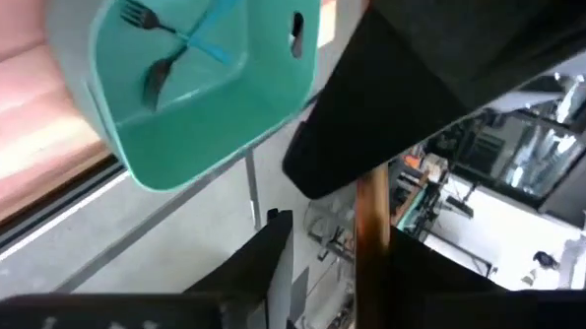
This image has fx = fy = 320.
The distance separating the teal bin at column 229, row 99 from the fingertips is 37.1 cm.
